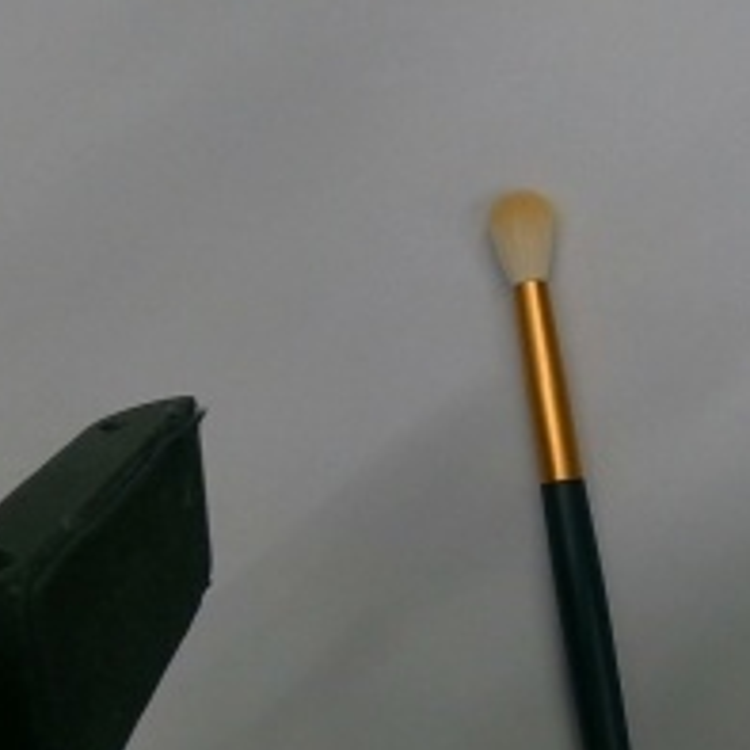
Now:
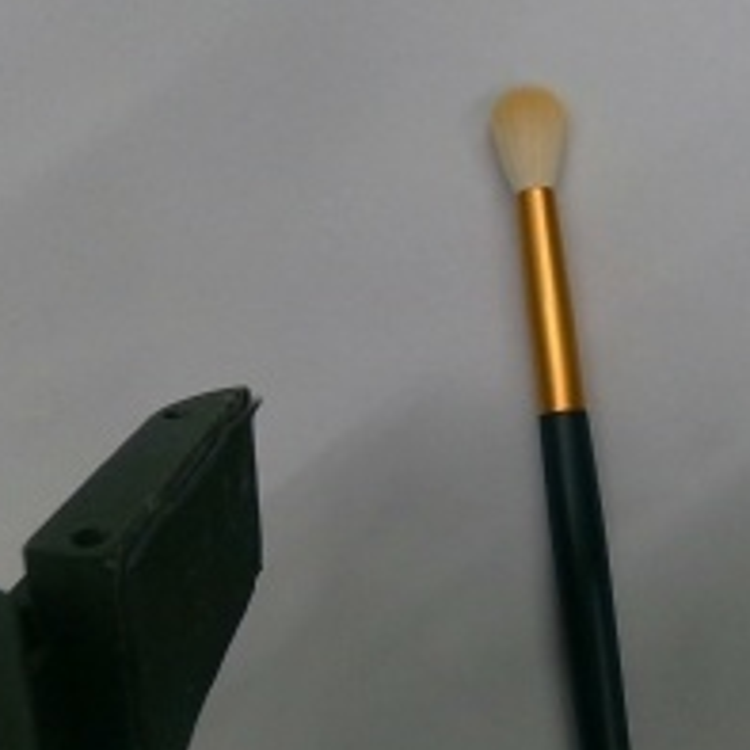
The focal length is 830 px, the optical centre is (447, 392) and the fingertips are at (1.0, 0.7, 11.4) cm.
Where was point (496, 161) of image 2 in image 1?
[494, 258]
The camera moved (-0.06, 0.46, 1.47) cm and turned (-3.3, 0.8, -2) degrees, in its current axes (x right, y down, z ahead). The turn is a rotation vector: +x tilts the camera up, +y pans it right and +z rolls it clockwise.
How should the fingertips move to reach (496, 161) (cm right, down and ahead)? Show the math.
Match in image 1: (494, 258)
Lens distortion: small
With the camera's turn undone = (494, 258) rotated by (3.3, -0.8, 2) degrees = (488, 210)
Parallax in y = 210 - 161 = 49 px
Pixels from centre = 210 - 392 = -182 px
Depth = (focal length * move down - pixels from centre * move ahead) / parallax = (830 * 0.46 - (-182) * 1.47) / 49 = (381.8 - (-267.54)) / 49 = 649.34 / 49 = 13.3 cm
Right of the camera = (x - centre x) * depth / focal length = (496 - 447) * 13.3 / 830 = 0.8 cm
Down from the camera = (y - centre y) * depth / focal length = (161 - 392) * 13.3 / 830 = -3.7 cm
From the fingertips = (right, down, depth) - fingertips = (0.8, -3.7, 13.3) - (1.0, 0.7, 11.4) = (-0.2, -4.4, 1.9) cm
Between the fingers? no
